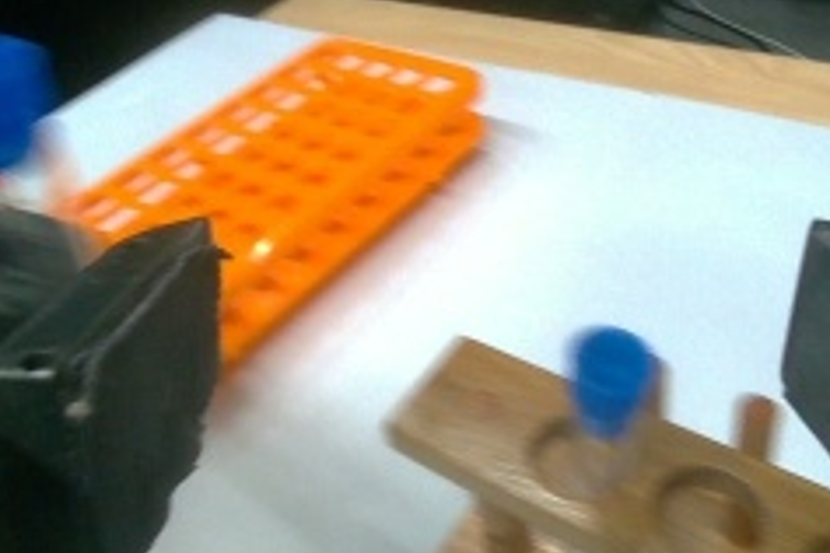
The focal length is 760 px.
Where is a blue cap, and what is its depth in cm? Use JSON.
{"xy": [611, 355], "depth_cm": 14.7}
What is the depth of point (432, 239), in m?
0.37
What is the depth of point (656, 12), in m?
1.84
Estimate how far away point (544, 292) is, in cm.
33.1
